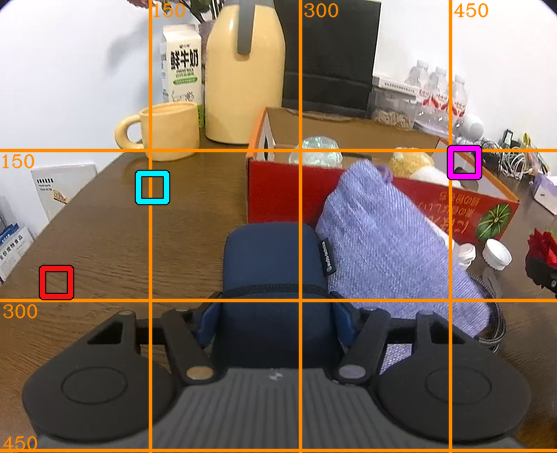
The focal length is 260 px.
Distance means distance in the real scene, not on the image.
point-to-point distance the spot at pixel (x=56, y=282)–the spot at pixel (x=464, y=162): 21.5 inches
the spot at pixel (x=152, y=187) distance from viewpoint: 11.8 inches
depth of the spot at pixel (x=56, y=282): 6.6 inches
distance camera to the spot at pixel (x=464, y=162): 12.8 inches
